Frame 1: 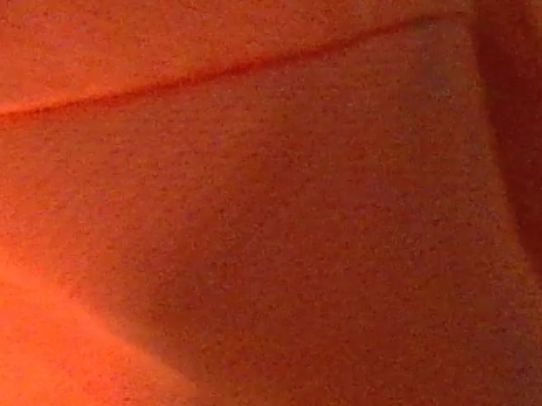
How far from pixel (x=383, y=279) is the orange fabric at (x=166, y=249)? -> approximately 3.1 centimeters
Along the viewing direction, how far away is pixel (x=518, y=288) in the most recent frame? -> approximately 8.7 centimeters
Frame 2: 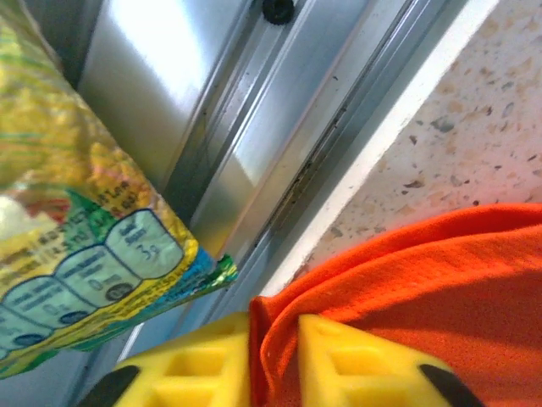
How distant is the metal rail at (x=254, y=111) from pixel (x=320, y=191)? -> approximately 2.5 centimeters
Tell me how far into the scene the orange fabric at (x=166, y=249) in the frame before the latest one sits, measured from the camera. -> approximately 9.4 centimeters
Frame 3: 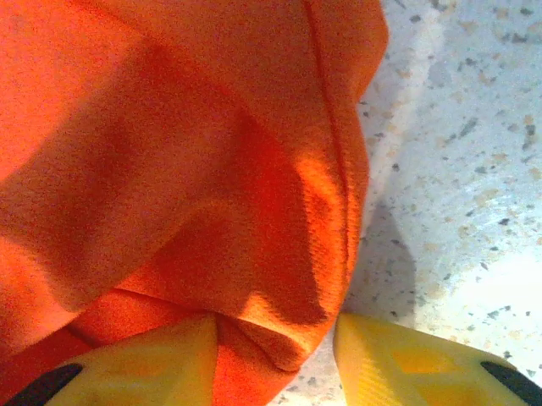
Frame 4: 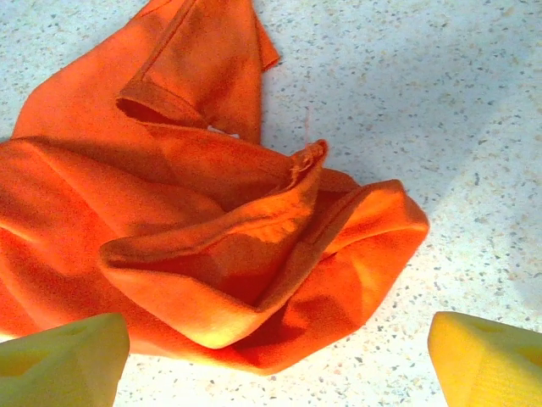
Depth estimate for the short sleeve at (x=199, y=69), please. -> approximately 21.5 centimeters
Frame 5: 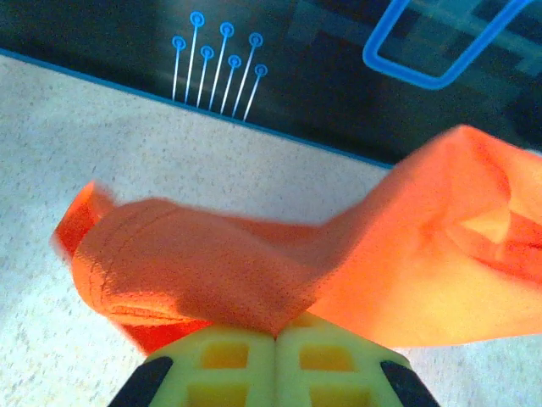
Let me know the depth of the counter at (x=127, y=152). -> approximately 41.7 centimeters
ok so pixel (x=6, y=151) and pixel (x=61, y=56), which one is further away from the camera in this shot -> pixel (x=61, y=56)
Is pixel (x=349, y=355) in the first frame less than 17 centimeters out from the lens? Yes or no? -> yes
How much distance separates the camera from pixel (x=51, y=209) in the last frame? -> approximately 35.5 centimeters
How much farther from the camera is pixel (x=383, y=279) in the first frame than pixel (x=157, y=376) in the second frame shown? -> 2.9 centimeters
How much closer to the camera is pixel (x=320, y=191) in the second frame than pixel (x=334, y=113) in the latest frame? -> 41.6 centimeters
